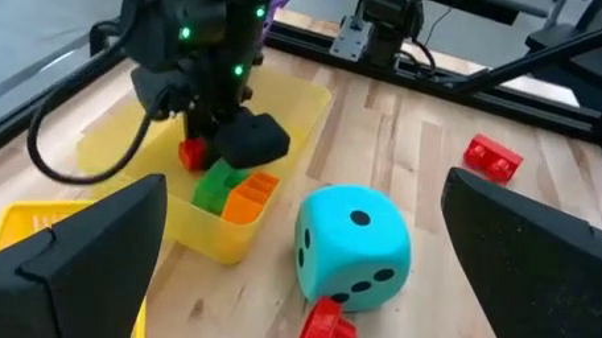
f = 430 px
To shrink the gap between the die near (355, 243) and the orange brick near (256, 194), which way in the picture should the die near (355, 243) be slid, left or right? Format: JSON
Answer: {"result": "left"}
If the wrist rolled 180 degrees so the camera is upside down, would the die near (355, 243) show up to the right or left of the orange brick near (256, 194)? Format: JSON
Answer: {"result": "left"}
